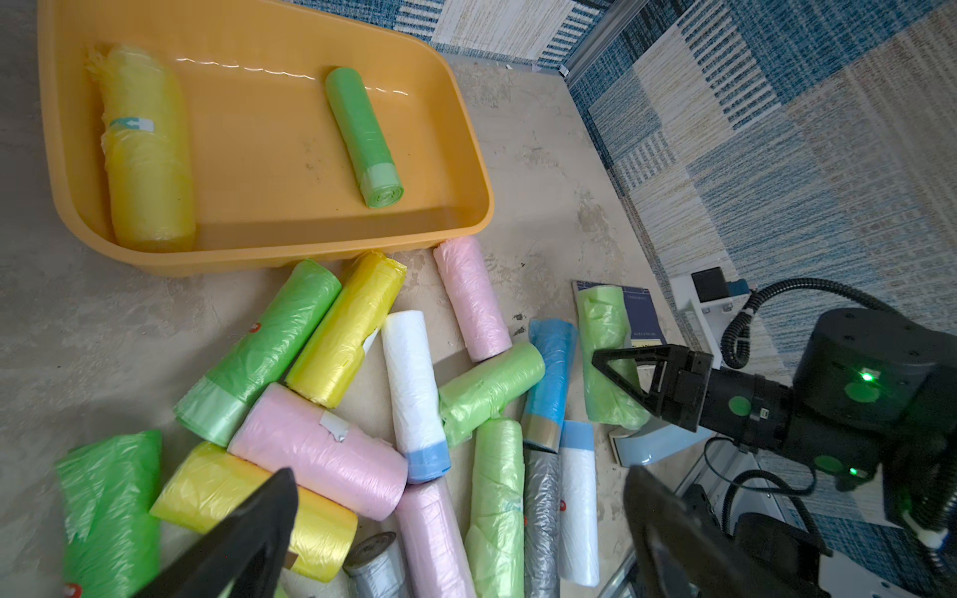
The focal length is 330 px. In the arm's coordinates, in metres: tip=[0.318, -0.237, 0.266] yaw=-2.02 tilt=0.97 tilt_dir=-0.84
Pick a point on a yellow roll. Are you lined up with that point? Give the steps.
Yellow roll: at (324, 370)
Where the gripper would land, going straight down: (339, 456)
Error right in the picture ≈ -0.019 m
Error up in the picture ≈ 0.060 m
Picture right, in the arm's axes = (cos(yaw), sin(yaw)) = (cos(-2.02), sin(-2.02)) = (-0.434, -0.901)
Picture up, in the arm's axes = (-sin(yaw), cos(yaw)) = (0.901, -0.434)
Move = error right · picture right + error up · picture up = -0.019 · (-0.434, -0.901) + 0.060 · (0.901, -0.434) = (0.062, -0.009) m
Goal = tip + move = (0.318, -0.237) + (0.062, -0.009) = (0.380, -0.246) m
Length of the move = √(0.062² + (-0.009)²) = 0.063 m
Lined up (within 0.02 m)? 0.063 ≥ 0.02, so no
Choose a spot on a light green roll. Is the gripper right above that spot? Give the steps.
Light green roll: at (476, 395)
Where the gripper would land, going straight down: (339, 456)
Error right in the picture ≈ 0.120 m
Error up in the picture ≈ 0.048 m
Picture right, in the arm's axes = (cos(yaw), sin(yaw)) = (cos(-2.02), sin(-2.02)) = (-0.434, -0.901)
Picture up, in the arm's axes = (-sin(yaw), cos(yaw)) = (0.901, -0.434)
Move = error right · picture right + error up · picture up = 0.120 · (-0.434, -0.901) + 0.048 · (0.901, -0.434) = (-0.009, -0.129) m
Goal = tip + move = (0.318, -0.237) + (-0.009, -0.129) = (0.309, -0.366) m
Length of the move = √((-0.009)² + (-0.129)²) = 0.129 m
Lined up (within 0.02 m)? 0.129 ≥ 0.02, so no
